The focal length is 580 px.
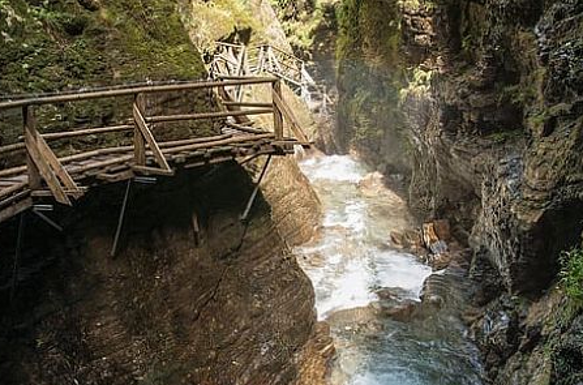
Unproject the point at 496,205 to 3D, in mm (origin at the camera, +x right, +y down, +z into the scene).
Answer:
(4664, 313, 13414)

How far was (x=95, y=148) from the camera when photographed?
958 cm

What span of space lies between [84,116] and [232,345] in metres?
4.71

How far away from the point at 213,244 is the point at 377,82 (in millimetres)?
17574

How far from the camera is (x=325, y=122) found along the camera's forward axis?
34.7 meters

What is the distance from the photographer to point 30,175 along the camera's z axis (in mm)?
6796

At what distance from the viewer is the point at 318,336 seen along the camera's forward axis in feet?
41.2

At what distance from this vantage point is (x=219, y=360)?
10.2 m

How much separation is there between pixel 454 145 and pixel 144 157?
11101 mm

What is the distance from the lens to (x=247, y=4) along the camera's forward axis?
76.2ft

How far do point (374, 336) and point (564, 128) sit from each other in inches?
276

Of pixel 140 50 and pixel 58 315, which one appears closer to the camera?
pixel 58 315

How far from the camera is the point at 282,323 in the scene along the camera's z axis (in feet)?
37.7

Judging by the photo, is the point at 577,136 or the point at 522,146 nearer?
the point at 577,136

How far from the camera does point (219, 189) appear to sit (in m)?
11.2

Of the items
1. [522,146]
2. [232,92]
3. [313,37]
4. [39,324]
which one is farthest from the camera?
[313,37]

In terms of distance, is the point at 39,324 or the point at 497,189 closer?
the point at 39,324

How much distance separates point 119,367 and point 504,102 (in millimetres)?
11162

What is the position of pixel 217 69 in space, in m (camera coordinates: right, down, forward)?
(-2.39, -3.90, 19.09)

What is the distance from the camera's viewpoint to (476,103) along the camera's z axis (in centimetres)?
1552

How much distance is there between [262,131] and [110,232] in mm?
3443

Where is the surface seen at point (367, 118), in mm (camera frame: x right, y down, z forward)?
(3657, -3563, 28800)

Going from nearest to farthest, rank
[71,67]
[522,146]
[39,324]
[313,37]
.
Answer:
[39,324] < [71,67] < [522,146] < [313,37]
